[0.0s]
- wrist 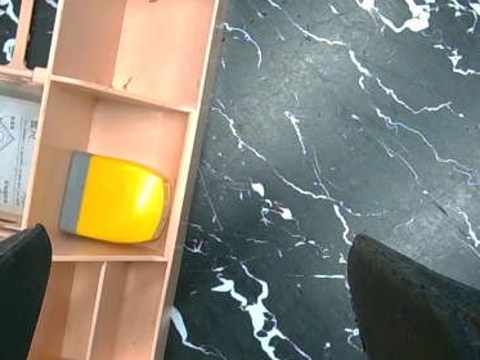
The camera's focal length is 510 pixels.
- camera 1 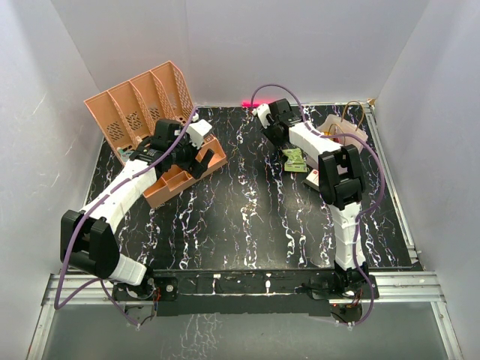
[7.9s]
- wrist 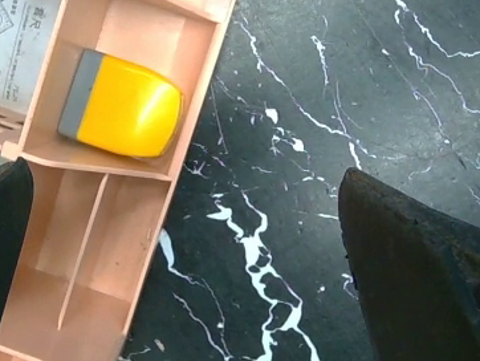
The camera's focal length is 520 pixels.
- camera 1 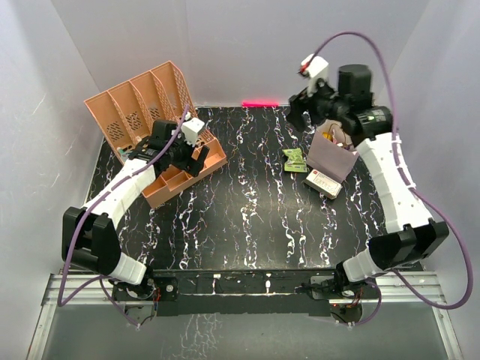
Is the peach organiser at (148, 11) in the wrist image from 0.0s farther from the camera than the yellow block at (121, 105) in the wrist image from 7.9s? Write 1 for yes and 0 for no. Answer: 1
